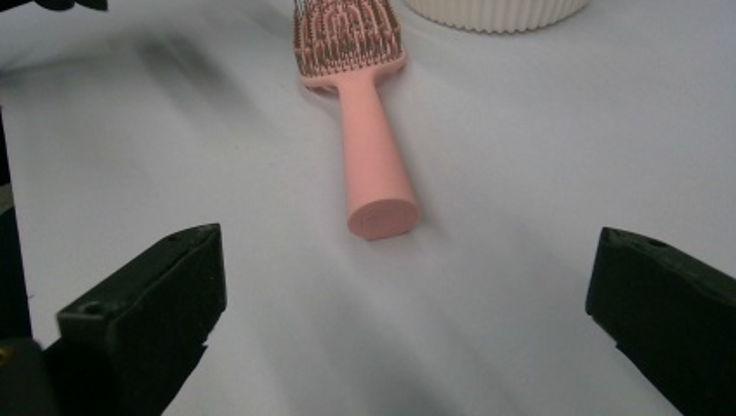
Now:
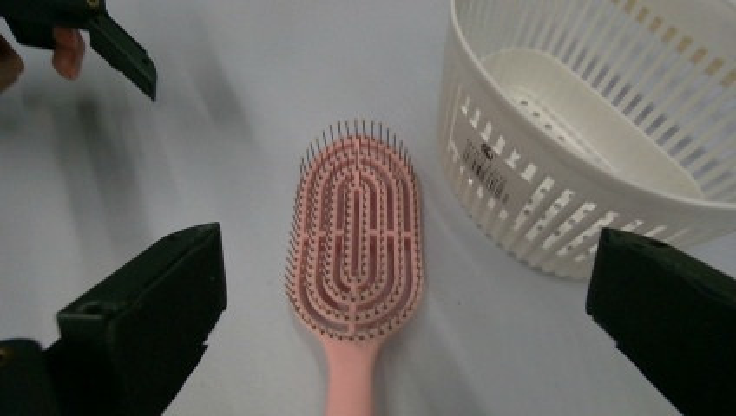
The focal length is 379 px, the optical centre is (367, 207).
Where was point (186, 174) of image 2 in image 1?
[202, 48]
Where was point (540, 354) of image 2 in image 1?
[510, 72]
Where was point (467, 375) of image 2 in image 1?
[454, 93]
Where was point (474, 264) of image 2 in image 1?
[444, 41]
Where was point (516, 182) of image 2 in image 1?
out of view
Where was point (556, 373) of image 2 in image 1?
[525, 78]
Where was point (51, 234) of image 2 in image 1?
[95, 99]
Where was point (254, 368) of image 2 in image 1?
[277, 127]
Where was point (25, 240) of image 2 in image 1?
[74, 106]
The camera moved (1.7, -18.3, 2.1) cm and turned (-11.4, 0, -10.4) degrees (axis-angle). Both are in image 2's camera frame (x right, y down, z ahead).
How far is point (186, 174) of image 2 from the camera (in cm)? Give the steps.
Match in image 1: (202, 48)
Lens distortion: small
Corrected for the turn = (202, 48) rotated by (11.4, 0, 10.4) degrees = (224, -82)
Parallax in y = -82 - 174 = -256 px
Pixels from centre = -82 - 207 = -289 px
Depth = (focal length * move down - pixels from centre * move ahead) / parallax = (379 * (-18.3) - (-289) * 2.1) / (-256) = (-6935.7 - (-606.9)) / (-256) = -6328.8 / (-256) = 24.7 cm
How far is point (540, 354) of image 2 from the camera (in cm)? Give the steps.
Match in image 1: (510, 72)
Lens distortion: small
Corrected for the turn = (510, 72) rotated by (11.4, 0, 10.4) degrees = (554, 12)
Parallax in y = 12 - 354 = -342 px
Pixels from centre = 12 - 207 = -195 px
Depth = (focal length * move down - pixels from centre * move ahead) / parallax = (379 * (-18.3) - (-195) * 2.1) / (-342) = (-6935.7 - (-409.5)) / (-342) = -6526.2 / (-342) = 19.1 cm
